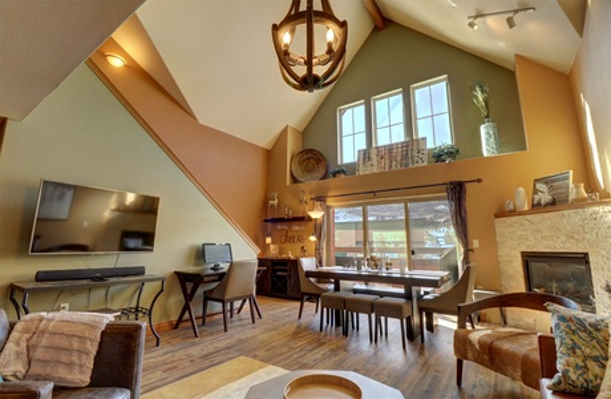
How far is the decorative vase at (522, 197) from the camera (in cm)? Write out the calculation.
Edges: (519, 186), (521, 210)
Physical size ≈ 34.8 cm
Size in the image = sqrt((521 - 519)^2 + (210 - 186)^2) = 24 px
Focal length ≈ 280 px
Depth = focal length * physical size / size in the image = 280 * 34.8 / 24 = 406.0 cm
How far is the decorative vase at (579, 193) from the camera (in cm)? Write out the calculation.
Edges: (579, 182), (579, 202)
Physical size ≈ 23.7 cm
Size in the image = 202 - 182 = 20 px
Depth = focal length * physical size / size in the image = 280 * 23.7 / 20 = 331.8 cm
